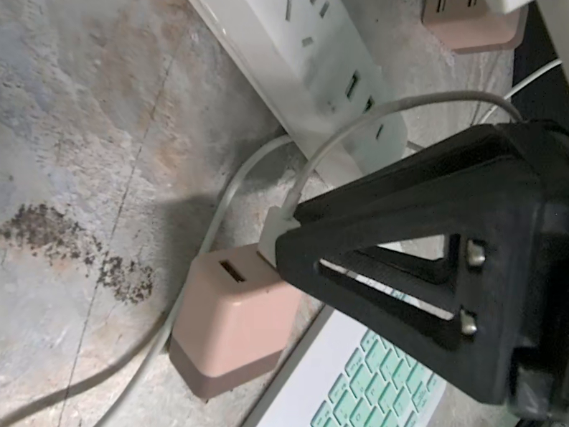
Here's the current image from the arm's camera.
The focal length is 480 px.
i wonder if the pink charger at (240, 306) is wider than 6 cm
no
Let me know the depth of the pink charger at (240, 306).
The pink charger at (240, 306) sits 16.4 cm from the camera.
